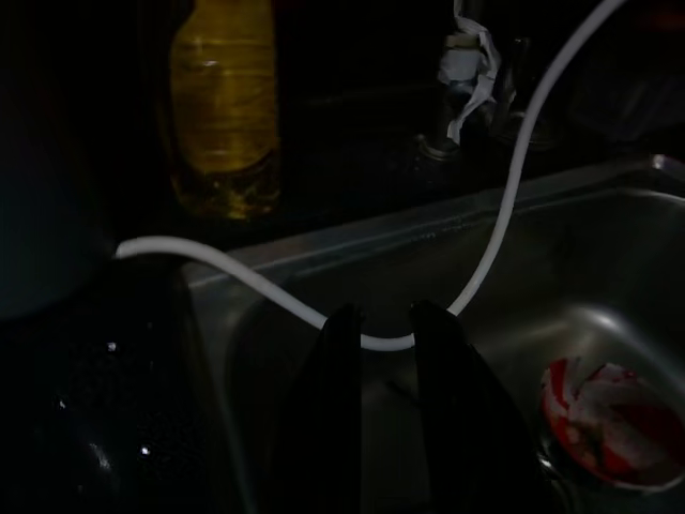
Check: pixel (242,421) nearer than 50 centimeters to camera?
Yep.

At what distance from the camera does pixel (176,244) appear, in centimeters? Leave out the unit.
29.9

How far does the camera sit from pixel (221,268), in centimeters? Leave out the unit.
30.4

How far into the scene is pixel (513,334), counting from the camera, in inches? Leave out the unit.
20.3

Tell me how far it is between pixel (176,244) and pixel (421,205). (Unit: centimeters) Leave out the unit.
20.3

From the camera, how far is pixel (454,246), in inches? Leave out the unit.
15.8

